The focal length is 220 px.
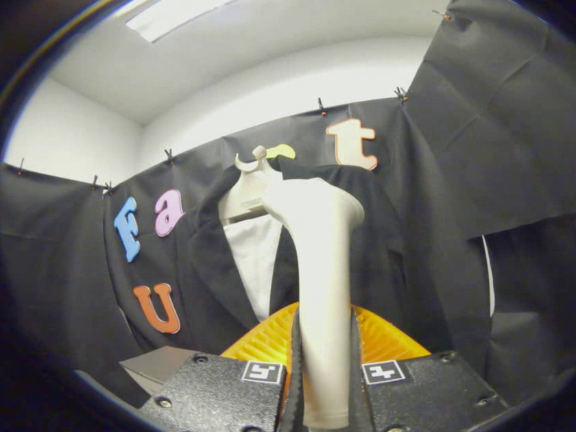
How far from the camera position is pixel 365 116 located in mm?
810

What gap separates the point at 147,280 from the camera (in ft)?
2.905

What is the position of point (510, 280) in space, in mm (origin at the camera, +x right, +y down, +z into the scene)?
(710, 253, 405)

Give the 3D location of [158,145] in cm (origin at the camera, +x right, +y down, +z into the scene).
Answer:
(-97.2, -56.8, 132.4)

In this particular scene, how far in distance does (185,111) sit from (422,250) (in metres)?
1.763

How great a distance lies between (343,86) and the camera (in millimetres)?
920

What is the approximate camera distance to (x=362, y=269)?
26.6 cm

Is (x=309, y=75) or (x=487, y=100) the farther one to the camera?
(x=309, y=75)

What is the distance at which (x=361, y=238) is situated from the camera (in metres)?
0.281

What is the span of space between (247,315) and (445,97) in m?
0.843

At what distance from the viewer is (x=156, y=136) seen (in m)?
1.392

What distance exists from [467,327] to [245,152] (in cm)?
120.2

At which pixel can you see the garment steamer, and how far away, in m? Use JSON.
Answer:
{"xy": [322, 295], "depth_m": 0.115}

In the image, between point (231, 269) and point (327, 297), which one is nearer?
point (327, 297)

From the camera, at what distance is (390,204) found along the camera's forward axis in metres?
0.303

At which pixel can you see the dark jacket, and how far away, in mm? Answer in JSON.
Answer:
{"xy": [384, 260], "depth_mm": 264}

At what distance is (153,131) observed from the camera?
143.7cm

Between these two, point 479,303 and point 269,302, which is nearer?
point 269,302

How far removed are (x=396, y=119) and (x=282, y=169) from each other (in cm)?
72.7

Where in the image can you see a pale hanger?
[247,185]
